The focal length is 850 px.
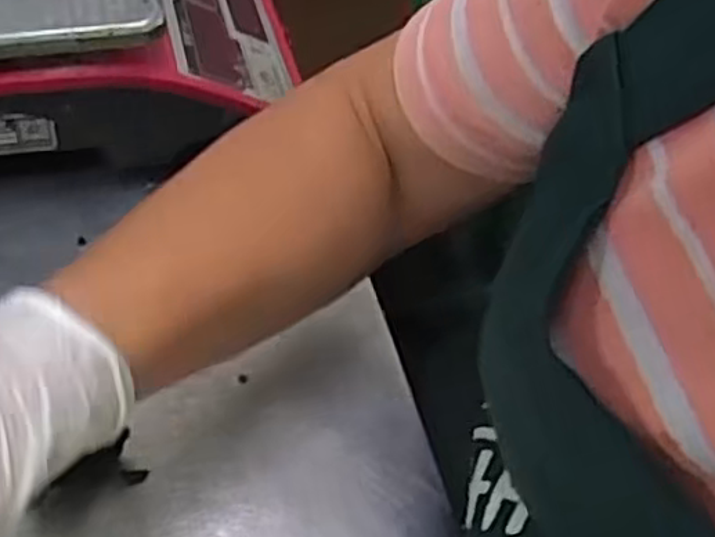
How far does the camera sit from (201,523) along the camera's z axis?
34.4 centimetres

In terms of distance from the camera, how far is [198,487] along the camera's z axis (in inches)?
13.92

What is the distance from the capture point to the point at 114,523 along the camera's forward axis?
1.112 ft

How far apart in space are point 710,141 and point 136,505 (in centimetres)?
25.5

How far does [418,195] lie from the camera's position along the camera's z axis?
33.1cm

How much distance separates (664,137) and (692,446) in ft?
0.234

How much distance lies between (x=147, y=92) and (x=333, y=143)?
0.146 m

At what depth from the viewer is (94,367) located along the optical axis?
0.234 metres

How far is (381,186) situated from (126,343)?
4.71 inches

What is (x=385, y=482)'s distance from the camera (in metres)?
0.367

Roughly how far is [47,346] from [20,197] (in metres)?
0.249

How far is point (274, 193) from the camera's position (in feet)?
0.976

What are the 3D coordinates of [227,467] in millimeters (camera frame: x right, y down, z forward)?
(-57, 85, 363)

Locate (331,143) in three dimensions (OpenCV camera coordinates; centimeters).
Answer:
(-1.1, -4.6, 31.0)

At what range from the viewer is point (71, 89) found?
398mm

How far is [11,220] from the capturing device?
0.441 metres

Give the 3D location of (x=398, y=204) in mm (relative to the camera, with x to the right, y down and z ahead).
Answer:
(15, -25, 330)
